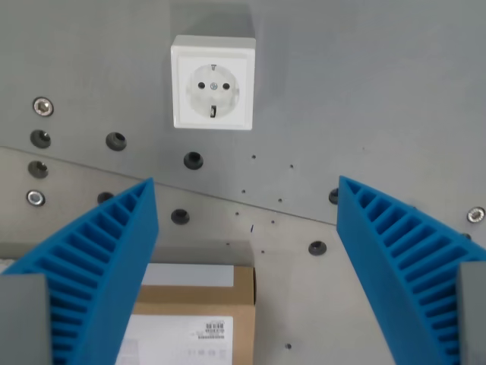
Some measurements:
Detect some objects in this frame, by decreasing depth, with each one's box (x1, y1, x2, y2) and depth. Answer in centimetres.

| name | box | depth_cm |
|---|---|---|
| metal screw | [27, 190, 46, 207] | 43.7 |
| brown cardboard box | [134, 267, 256, 365] | 41.9 |
| metal screw | [33, 97, 53, 117] | 39.8 |
| white power socket | [171, 35, 256, 130] | 35.0 |

